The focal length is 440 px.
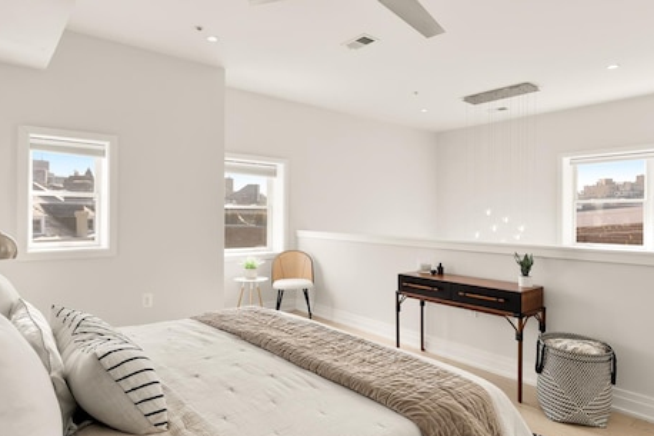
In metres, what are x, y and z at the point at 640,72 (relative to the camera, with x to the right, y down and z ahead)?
(3.11, -1.45, 4.32)

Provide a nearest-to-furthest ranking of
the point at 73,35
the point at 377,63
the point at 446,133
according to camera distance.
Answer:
the point at 73,35, the point at 377,63, the point at 446,133

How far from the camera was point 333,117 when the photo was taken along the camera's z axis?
20.1 feet

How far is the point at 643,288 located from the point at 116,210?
159 inches

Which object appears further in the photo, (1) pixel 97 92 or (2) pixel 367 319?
(2) pixel 367 319

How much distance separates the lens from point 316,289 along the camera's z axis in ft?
17.9

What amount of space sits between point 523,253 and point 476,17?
1.83 m

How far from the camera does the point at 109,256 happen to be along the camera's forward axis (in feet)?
12.4

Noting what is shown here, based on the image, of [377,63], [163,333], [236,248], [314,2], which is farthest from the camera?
[236,248]

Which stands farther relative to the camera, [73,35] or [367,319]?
[367,319]

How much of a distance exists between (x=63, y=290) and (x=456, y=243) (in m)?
3.36

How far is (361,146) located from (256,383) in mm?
5073

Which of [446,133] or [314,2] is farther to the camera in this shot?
[446,133]

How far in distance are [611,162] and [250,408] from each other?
19.0ft

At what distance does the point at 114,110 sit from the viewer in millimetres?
3769

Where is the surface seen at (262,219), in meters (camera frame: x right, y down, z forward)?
(-0.82, 0.02, 5.54)

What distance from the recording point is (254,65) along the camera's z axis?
4239 millimetres

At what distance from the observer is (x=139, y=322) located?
394 centimetres

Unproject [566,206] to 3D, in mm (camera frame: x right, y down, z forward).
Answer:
(3237, -156, 5916)

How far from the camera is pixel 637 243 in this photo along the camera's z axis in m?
5.44

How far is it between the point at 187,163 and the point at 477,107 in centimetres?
386

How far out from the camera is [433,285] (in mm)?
3687

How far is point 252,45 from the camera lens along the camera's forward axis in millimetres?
3728
